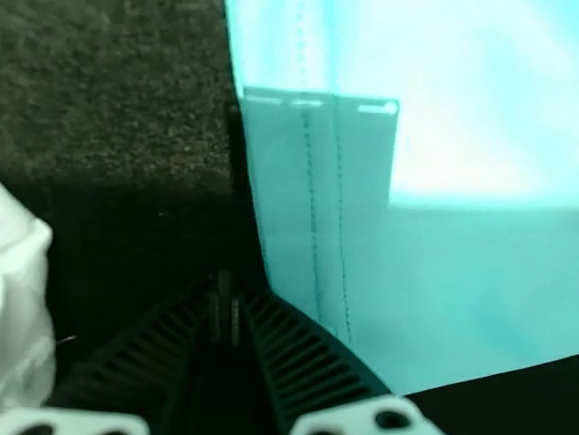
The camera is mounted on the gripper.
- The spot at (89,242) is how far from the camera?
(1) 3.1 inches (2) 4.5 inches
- (2)
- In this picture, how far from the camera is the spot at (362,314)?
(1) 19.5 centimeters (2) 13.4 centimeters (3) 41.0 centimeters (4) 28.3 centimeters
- (2)
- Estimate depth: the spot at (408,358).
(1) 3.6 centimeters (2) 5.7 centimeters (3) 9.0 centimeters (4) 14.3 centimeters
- (4)
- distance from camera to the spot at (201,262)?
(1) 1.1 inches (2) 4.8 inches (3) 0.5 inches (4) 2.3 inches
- (2)
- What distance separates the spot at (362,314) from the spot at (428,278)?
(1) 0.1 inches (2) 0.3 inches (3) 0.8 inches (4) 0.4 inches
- (3)
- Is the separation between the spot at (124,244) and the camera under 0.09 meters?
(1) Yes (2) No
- (2)
